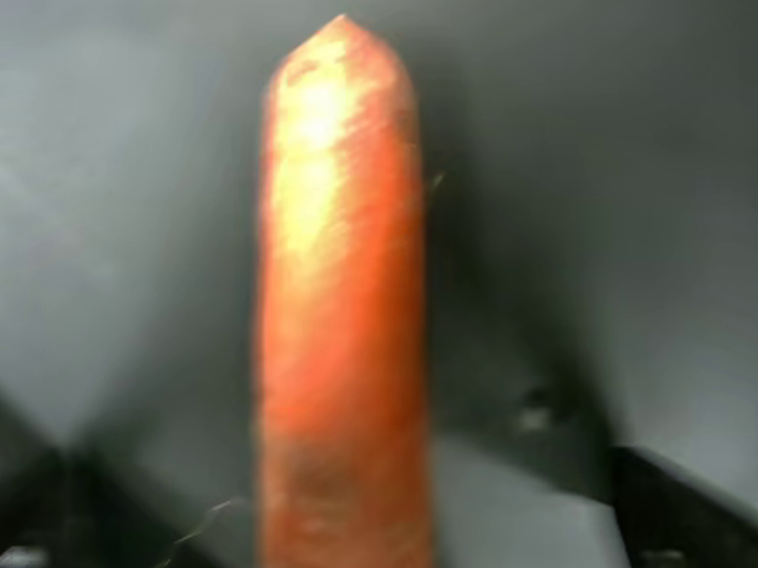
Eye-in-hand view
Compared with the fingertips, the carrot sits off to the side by 0.004 metres to the right.
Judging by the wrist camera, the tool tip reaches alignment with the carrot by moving up.
